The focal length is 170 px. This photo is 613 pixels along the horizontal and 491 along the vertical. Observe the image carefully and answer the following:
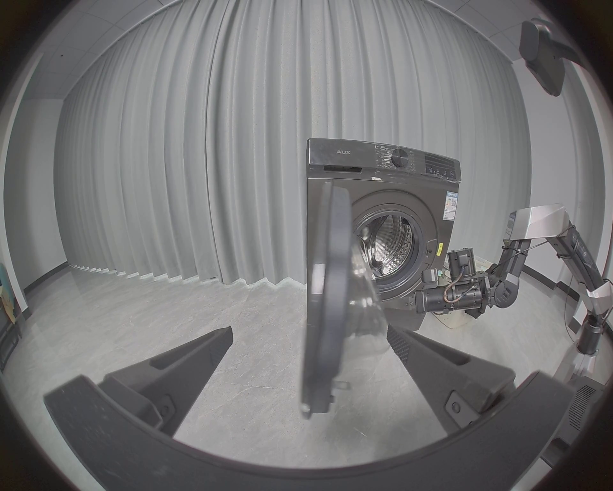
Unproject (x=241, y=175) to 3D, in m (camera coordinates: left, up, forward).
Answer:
(0.404, 0.436, 0.952)

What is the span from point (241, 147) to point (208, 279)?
3.275 feet

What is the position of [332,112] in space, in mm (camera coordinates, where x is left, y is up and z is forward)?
(-160, 787, 820)

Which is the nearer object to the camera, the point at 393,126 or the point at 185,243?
the point at 393,126

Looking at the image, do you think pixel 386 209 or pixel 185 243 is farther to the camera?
pixel 185 243

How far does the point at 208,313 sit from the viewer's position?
0.88 m

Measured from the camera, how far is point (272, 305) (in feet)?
3.24

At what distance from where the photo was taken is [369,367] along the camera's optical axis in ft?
1.91

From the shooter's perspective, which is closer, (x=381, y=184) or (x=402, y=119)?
(x=381, y=184)

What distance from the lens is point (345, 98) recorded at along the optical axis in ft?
2.76

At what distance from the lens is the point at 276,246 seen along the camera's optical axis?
1.12 m

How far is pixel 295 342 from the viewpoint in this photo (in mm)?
729

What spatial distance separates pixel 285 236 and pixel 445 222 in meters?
0.91

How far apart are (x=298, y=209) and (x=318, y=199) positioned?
1.737 ft

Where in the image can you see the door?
(325, 287)

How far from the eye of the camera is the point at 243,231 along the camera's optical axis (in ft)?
3.47

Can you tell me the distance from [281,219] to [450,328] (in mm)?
1241

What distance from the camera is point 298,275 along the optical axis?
1.18 m
